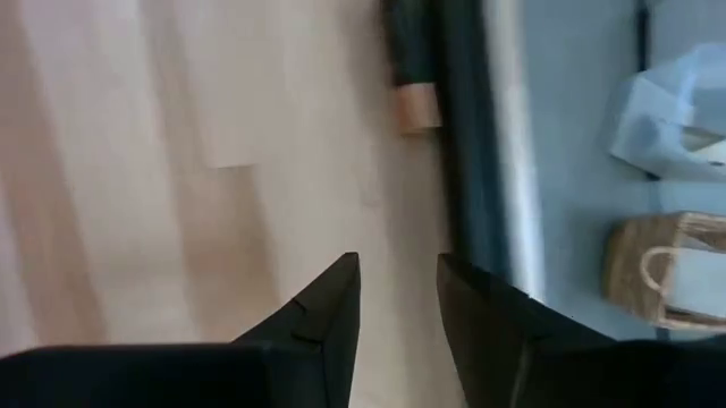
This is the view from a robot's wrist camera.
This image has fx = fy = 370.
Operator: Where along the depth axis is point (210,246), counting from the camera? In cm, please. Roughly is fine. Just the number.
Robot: 12
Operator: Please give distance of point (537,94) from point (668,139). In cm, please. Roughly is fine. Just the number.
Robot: 42
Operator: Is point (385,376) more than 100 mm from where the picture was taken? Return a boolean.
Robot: True
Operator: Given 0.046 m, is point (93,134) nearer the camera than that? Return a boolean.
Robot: False
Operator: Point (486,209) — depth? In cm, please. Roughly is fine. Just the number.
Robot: 14
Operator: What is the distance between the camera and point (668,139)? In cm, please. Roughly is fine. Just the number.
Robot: 113
